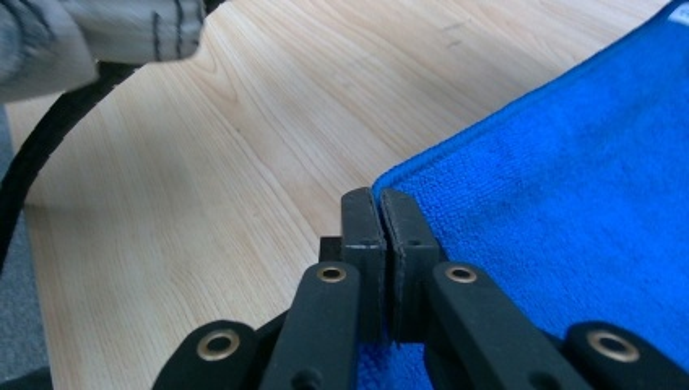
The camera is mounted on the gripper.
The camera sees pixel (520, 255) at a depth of 16.2 cm.
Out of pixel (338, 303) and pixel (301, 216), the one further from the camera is pixel (301, 216).
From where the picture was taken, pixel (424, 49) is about 27.2 cm away.
